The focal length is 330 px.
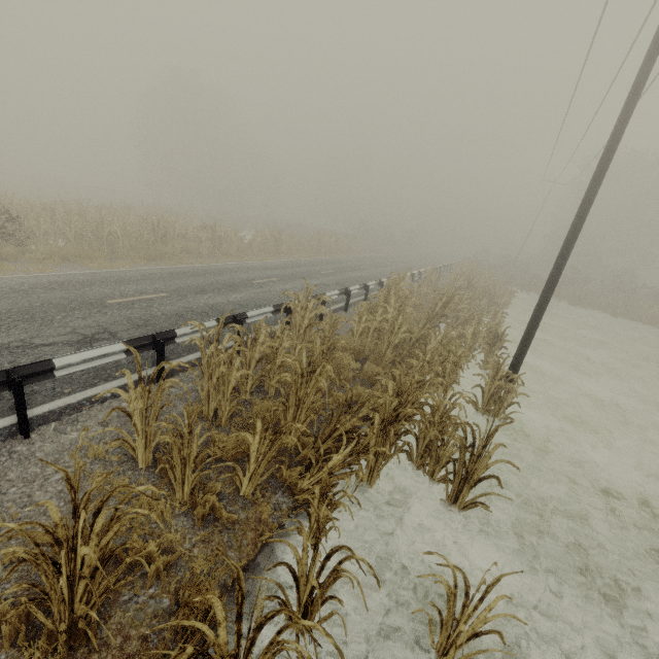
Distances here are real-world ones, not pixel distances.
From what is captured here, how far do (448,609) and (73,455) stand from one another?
15.2 feet

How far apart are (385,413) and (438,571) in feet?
6.91

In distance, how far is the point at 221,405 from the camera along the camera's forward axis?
5320 mm

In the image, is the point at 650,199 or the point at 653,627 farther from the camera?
the point at 650,199

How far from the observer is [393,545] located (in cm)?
454

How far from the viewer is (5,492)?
12.1 feet

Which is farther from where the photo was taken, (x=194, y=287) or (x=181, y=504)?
(x=194, y=287)

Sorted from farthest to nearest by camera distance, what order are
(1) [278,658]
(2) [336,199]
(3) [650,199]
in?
(2) [336,199] → (3) [650,199] → (1) [278,658]

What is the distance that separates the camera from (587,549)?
16.8 feet

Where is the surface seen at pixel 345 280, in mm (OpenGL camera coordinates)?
(876, 2683, -18078)

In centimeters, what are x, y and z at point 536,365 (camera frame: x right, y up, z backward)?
(866, -148, -1376)

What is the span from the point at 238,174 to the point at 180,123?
14314mm

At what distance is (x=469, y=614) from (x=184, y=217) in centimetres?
3087

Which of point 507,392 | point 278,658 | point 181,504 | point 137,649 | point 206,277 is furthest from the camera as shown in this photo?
point 206,277

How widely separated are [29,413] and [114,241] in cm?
1422

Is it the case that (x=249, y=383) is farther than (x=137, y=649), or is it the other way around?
(x=249, y=383)

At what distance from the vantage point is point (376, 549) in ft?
14.5

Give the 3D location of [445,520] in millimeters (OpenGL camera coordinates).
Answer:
(1795, -2960, -5105)
